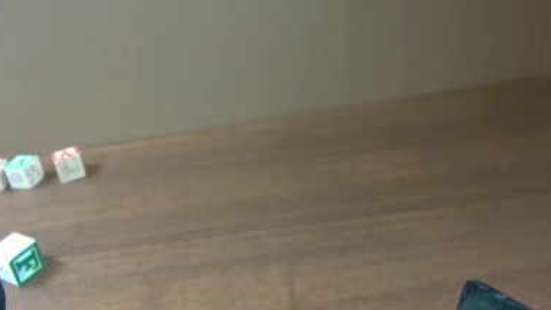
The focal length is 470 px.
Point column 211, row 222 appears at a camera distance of 17 inches.
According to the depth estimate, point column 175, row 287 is 14 inches from the camera.
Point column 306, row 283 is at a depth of 14 inches.
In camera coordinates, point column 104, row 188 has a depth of 20 inches.
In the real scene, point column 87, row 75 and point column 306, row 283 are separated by 15 inches, point to point.
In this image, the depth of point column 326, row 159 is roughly 21 inches.
